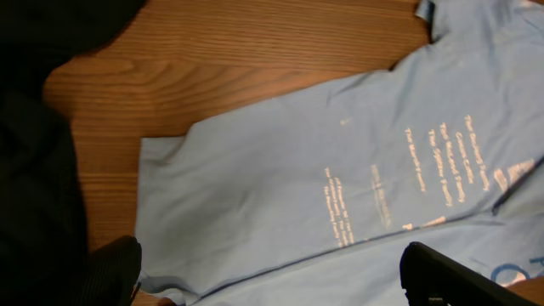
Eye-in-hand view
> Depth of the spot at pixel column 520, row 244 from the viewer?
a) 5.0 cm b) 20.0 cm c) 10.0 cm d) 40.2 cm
d) 40.2 cm
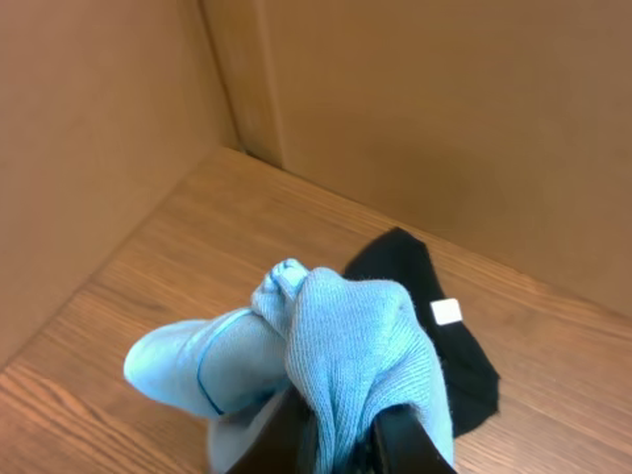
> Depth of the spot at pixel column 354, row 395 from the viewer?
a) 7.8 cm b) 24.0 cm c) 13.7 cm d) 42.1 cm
a) 7.8 cm
